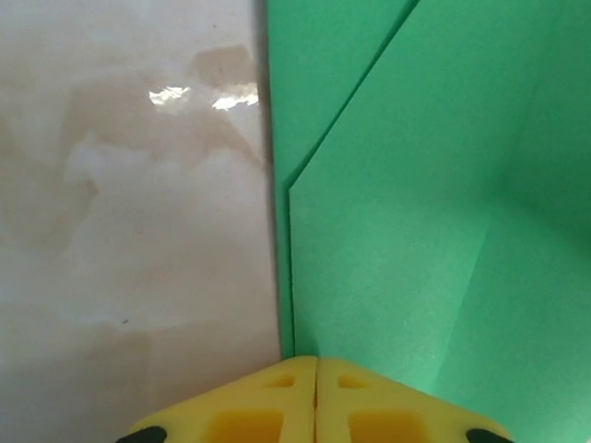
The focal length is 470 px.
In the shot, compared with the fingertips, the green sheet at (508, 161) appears higher.
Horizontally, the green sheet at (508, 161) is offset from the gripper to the right.
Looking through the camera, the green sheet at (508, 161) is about 103 mm away.
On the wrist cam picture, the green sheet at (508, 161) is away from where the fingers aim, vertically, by 36 mm up.
